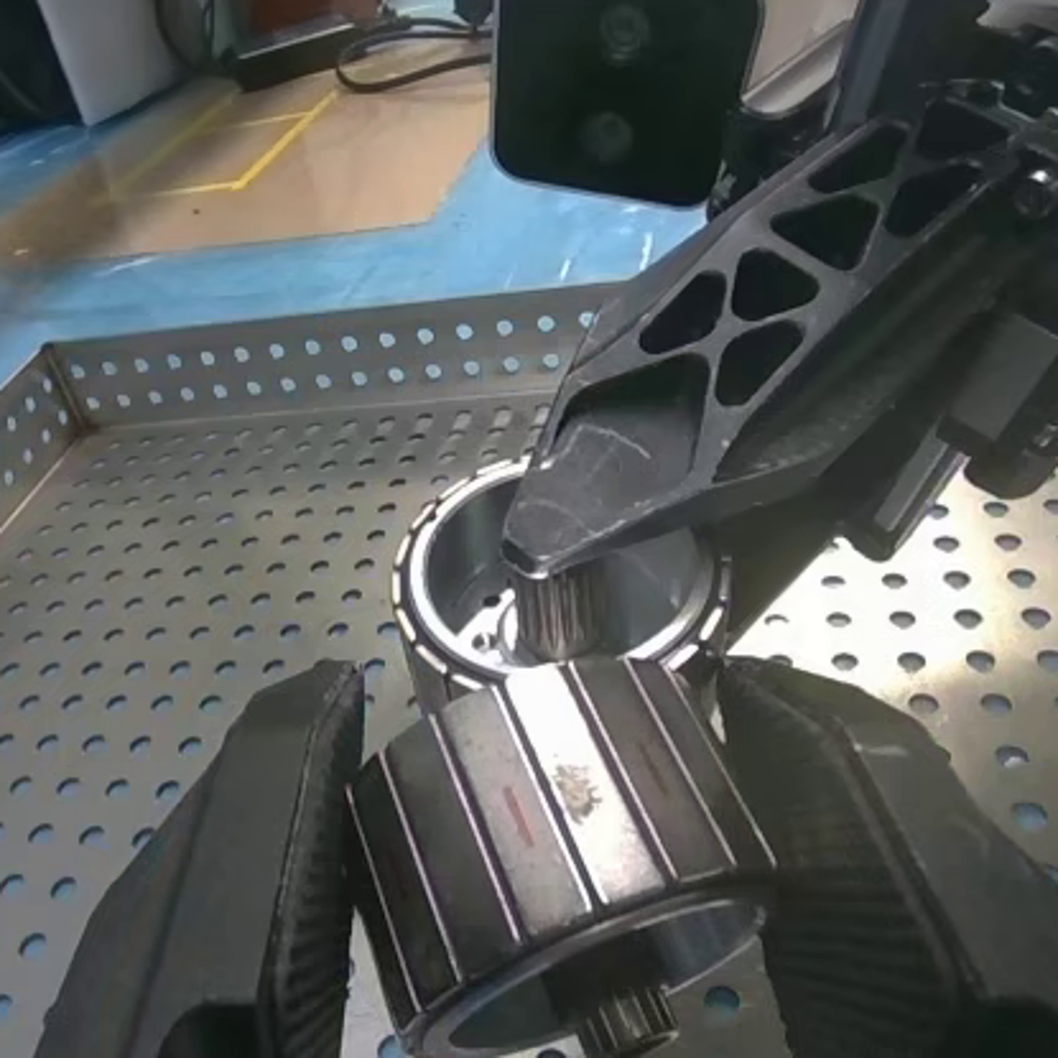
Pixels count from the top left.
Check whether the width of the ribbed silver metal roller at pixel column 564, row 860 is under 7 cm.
yes
